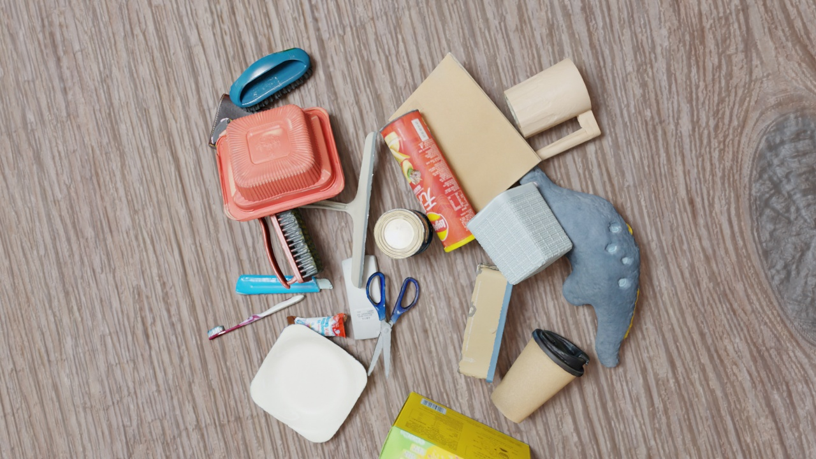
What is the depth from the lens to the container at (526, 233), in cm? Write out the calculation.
Edges: (495, 196), (545, 268)
True size across the view ≈ 12.4 cm
Apparent size = √((545 − 495)² + (268 − 196)²) = 88 px
Focal length ≈ 580 px
Depth = focal length × true size / apparent size = 580 × 12.4 / 88 = 81.7 cm
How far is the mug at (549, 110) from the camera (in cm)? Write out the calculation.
Edges: (536, 74), (570, 148)
True size across the view ≈ 12.2 cm
Apparent size = √((570 − 536)² + (148 − 74)²) = 81 px
Depth = focal length × true size / apparent size = 580 × 12.2 / 81 = 87.4 cm
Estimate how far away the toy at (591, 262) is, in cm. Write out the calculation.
Edges: (536, 166), (613, 367)
True size across the view ≈ 31.8 cm
Apparent size = √((613 − 536)² + (367 − 166)²) = 215 px
Depth = focal length × true size / apparent size = 580 × 31.8 / 215 = 85.8 cm
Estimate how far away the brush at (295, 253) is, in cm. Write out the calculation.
Edges: (276, 213), (305, 282)
True size across the view ≈ 11.6 cm
Apparent size = √((305 − 276)² + (282 − 213)²) = 75 px
Depth = focal length × true size / apparent size = 580 × 11.6 / 75 = 89.7 cm
